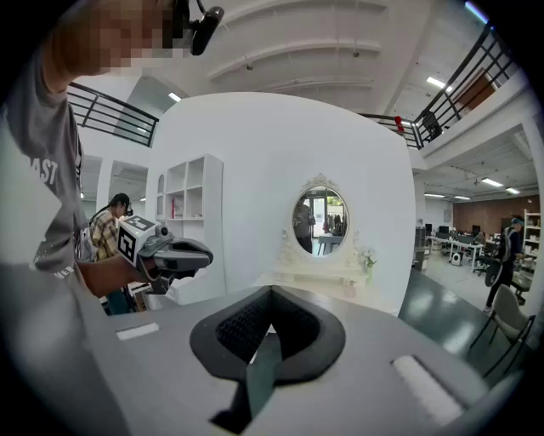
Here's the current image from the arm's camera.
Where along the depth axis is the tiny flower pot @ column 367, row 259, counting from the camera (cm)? 82.8 cm
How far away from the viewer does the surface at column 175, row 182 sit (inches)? 58.8 in
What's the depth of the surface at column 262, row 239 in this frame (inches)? 48.7 in
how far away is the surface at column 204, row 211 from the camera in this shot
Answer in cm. 118.6 cm
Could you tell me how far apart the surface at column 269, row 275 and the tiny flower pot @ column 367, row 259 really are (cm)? 84.2 cm
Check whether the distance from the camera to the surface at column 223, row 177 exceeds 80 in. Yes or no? No
